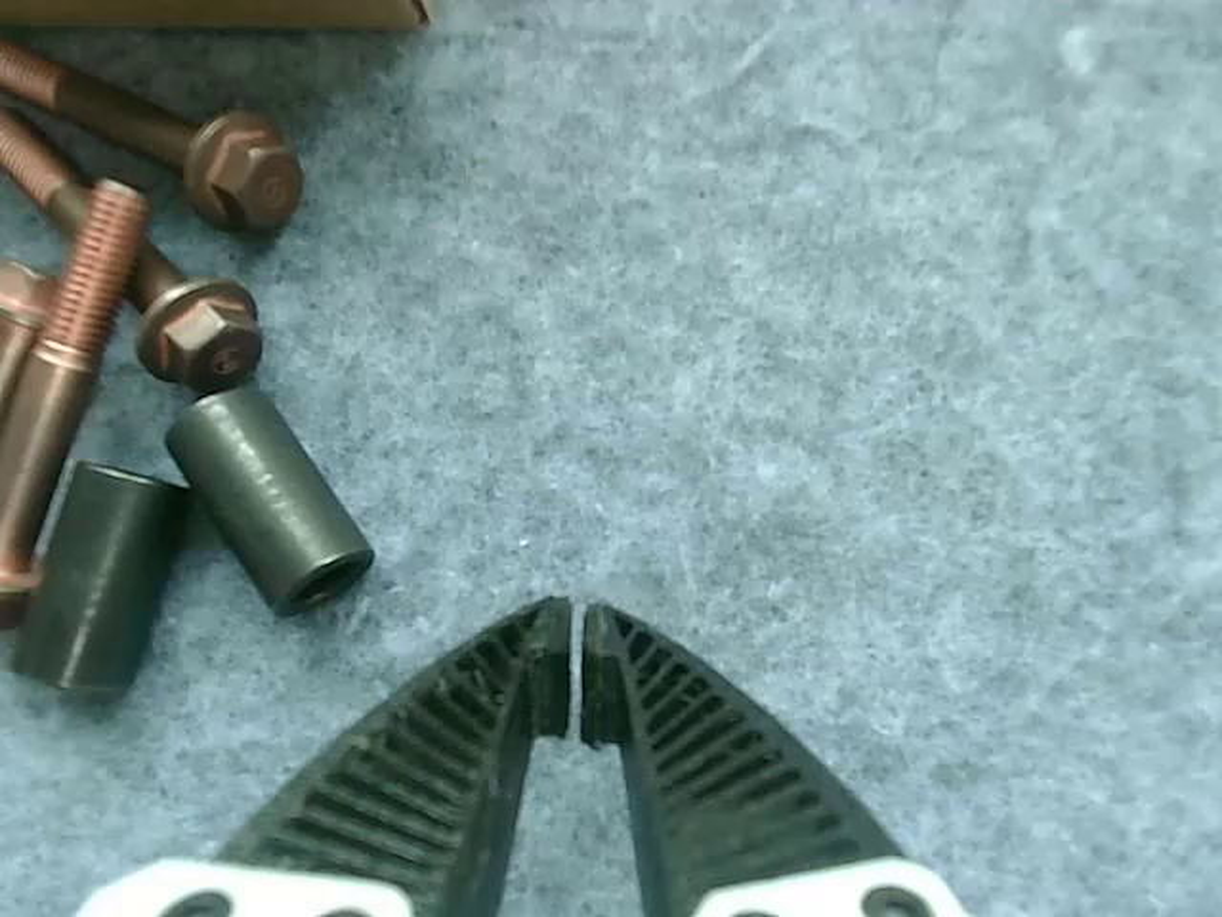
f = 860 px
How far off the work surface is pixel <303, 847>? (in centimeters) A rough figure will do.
6

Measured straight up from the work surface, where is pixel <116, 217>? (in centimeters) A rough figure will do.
2

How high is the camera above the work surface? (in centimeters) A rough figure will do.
14

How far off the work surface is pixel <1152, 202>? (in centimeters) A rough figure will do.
0

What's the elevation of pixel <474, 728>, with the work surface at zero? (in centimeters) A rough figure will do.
4

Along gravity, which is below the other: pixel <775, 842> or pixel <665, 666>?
pixel <665, 666>

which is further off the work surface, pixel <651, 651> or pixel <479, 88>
pixel <651, 651>

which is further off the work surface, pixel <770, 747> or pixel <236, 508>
pixel <770, 747>

